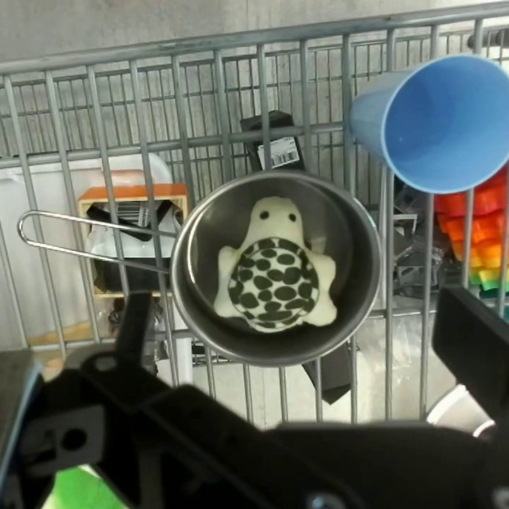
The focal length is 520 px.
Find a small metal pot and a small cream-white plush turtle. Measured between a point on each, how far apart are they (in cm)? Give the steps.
Small metal pot: pixel (340, 228), depth ≈ 26.4 cm
Small cream-white plush turtle: pixel (277, 276), depth ≈ 27.1 cm
Offset across the image ≈ 4.0 cm
Depth offset = 27.1 − 26.4 = 0.7 cm
Straight-line distance = √(offset across the image² + depth offset²) = √(4.0² + 0.7²) = 4.1 cm
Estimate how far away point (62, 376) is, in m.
0.12
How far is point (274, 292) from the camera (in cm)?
27.2
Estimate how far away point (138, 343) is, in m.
0.13
